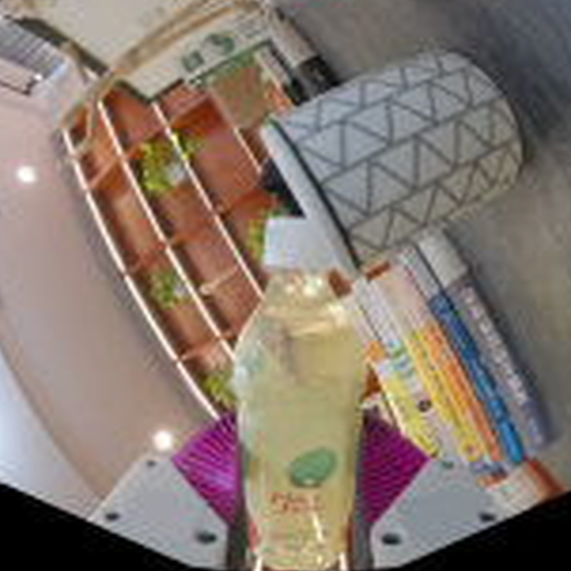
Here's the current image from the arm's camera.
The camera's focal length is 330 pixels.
Quick sanity check: the spot at (x=107, y=107) more than 400 cm out from the camera?
nope

the depth at the spot at (x=402, y=141)? A rough figure will do.
10 cm

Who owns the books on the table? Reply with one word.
Unknown

Quick one: depth of the spot at (x=96, y=221)? A rough figure will do.
240 cm

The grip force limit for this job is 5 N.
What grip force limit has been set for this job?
5 N

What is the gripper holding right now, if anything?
It is holding a clear plastic bottle of pale yellow liquid.

closer to camera: the bottle at (x=300, y=387) or the spot at (x=209, y=327)?
the bottle at (x=300, y=387)

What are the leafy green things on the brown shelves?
They are potted plants.

